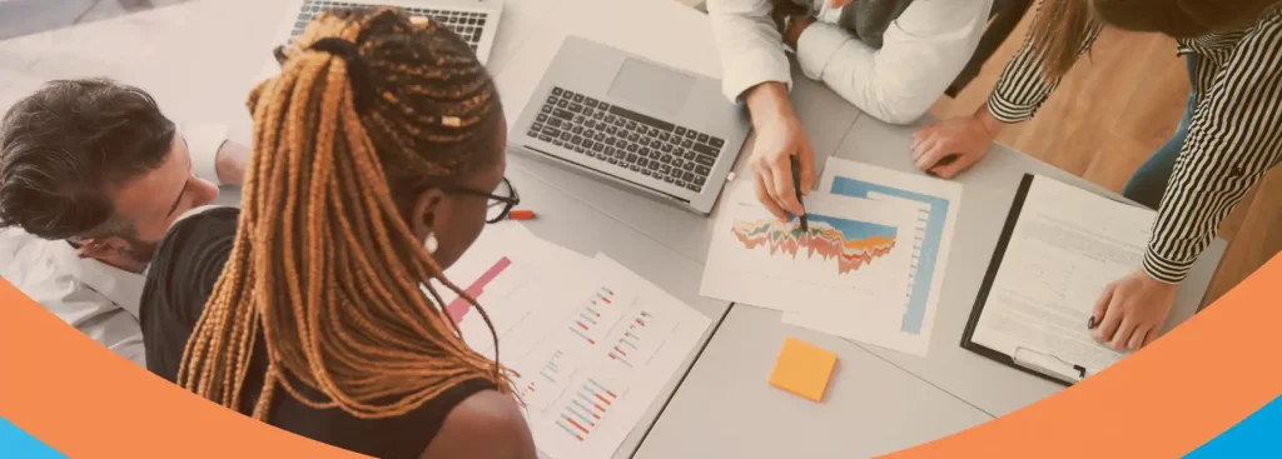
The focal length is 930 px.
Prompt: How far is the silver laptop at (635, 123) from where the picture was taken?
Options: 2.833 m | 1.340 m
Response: 1.340 m

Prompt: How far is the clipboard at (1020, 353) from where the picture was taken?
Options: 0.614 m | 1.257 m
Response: 1.257 m

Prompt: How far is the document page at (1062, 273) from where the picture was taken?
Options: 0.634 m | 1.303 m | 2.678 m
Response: 1.303 m

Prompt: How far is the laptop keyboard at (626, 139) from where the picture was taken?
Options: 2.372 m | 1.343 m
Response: 1.343 m

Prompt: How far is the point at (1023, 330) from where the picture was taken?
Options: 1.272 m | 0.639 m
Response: 1.272 m

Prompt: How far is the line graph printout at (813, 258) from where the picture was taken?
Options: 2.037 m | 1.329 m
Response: 1.329 m

